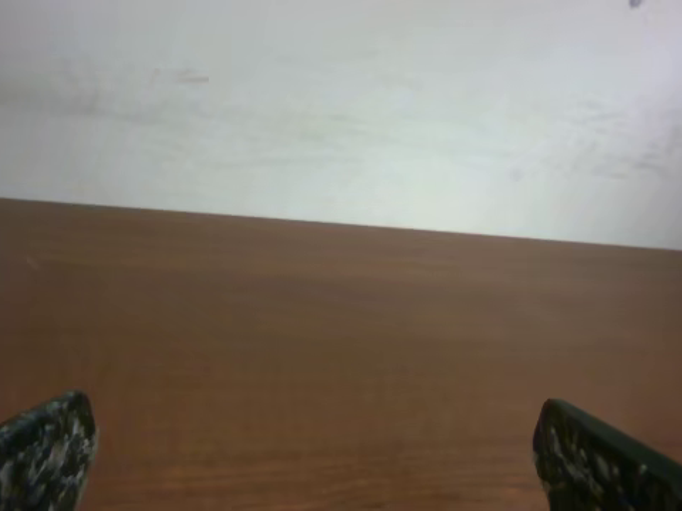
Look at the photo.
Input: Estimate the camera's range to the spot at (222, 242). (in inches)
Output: 21.6
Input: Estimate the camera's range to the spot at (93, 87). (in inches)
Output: 20.3
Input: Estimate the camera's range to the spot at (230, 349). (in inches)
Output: 15.1
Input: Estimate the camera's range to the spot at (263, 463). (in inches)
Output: 11.5
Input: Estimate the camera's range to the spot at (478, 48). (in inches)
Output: 22.7
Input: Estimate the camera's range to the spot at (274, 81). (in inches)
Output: 21.6
